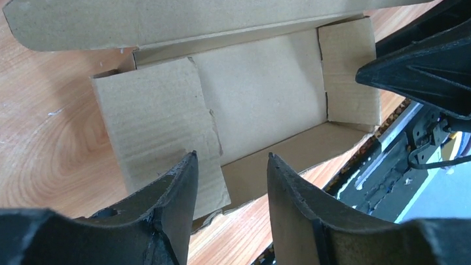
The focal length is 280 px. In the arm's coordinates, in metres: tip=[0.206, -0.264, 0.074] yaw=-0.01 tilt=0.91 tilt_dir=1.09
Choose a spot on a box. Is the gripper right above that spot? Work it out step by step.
Box: at (234, 88)
Spot straight below the gripper: (223, 154)
Offset right in the image ~ 0.038 m
Offset up in the image ~ 0.037 m
Image right, in the arm's axes = (cos(yaw), sin(yaw)) = (cos(-0.01), sin(-0.01)) = (1.000, -0.010)
Image up, in the arm's axes = (-sin(yaw), cos(yaw)) = (0.010, 1.000)
Move = offset right * image right + offset up * image up = 0.038 * (1.000, -0.010) + 0.037 * (0.010, 1.000) = (0.038, 0.037) m
Goal = tip + move = (0.206, -0.264) + (0.038, 0.037) = (0.244, -0.227) m
Length of the move = sqrt(0.038**2 + 0.037**2) = 0.053 m
Lined up (within 0.02 m)? 0.053 >= 0.02, so no
